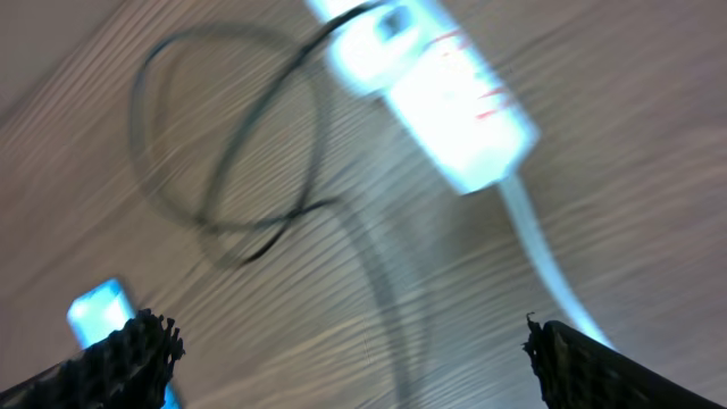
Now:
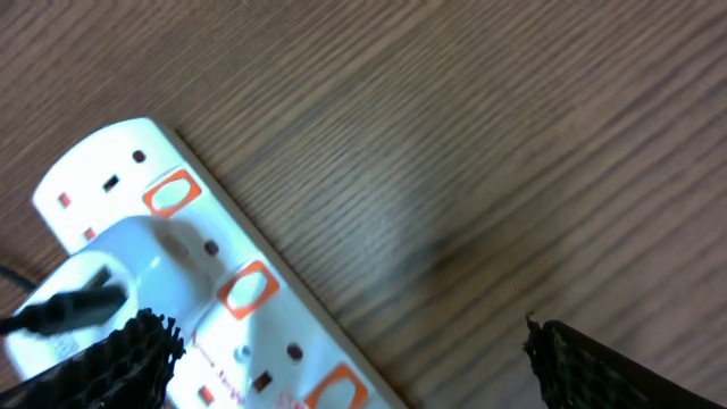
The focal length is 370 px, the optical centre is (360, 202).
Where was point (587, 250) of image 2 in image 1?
[637, 37]
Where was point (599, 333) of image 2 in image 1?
[633, 85]
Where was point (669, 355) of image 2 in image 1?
[672, 98]
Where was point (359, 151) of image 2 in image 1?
out of view
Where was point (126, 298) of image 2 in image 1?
[397, 26]
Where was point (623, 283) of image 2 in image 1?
[655, 57]
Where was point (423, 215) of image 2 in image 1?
[539, 14]
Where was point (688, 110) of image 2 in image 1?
out of view
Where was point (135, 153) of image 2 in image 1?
out of view
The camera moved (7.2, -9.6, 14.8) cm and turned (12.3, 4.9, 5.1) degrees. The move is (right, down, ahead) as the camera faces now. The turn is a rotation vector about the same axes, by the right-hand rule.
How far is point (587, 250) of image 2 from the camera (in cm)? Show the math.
In image 1: (637, 37)
Lens distortion: small
Corrected for the turn = (637, 37) rotated by (-12.3, -4.9, -5.1) degrees = (563, 112)
Shift in y = 112 - 250 = -138 px
Pixels from centre = 112 - 202 = -90 px
Depth = (focal length · move down - pixels from centre · move ahead) / shift = (370 · (-9.6) - (-90) · 14.8) / (-138) = (-3552 - (-1332)) / (-138) = -2220 / (-138) = 16.1 cm
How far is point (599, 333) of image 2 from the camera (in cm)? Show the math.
In image 1: (633, 85)
Lens distortion: small
Corrected for the turn = (633, 85) rotated by (-12.3, -4.9, -5.1) degrees = (569, 152)
Shift in y = 152 - 333 = -181 px
Pixels from centre = 152 - 202 = -50 px
Depth = (focal length · move down - pixels from centre · move ahead) / shift = (370 · (-9.6) - (-50) · 14.8) / (-181) = (-3552 - (-740)) / (-181) = -2812 / (-181) = 15.5 cm
